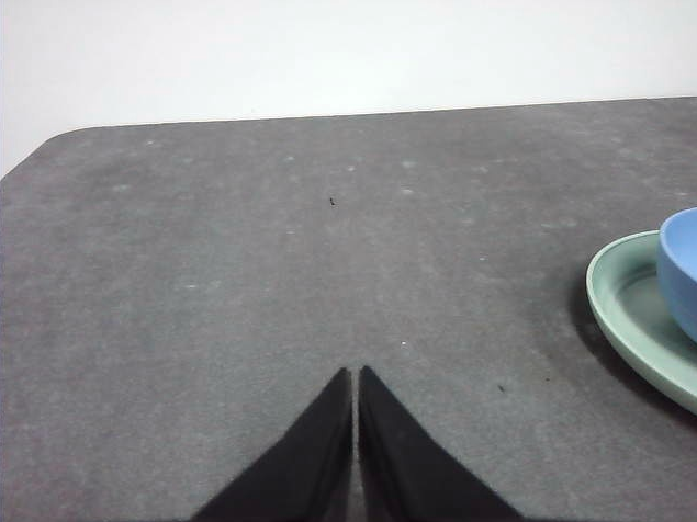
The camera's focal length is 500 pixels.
- What's the camera depth reading for the surface at 67,147 (centimeters)? Write numbers in words.
- Sixty-one centimetres
- The surface at 465,228 is further than the green plate at 628,313 by how much (centimeters)? Write numbers in words.
- Ten centimetres
- How much distance separates the camera from the surface at 77,333 (centimeters)? Write numbers in words.
- Thirty-two centimetres
- Find the distance between the surface at 280,224 and the camera. (in centimeters) Write numbers in words.
- Forty-four centimetres
- How far is the surface at 345,106 from me, looking through this camera (centimeters)? Write numbers in words.
- Seventy centimetres
- Estimate the distance between the camera and the surface at 208,48. (in centimeters) Write numbers in words.
- Sixty-four centimetres
- Please report the distance between the lens and the surface at 82,461. (in centimeters) Write numbers in words.
- Twenty-four centimetres
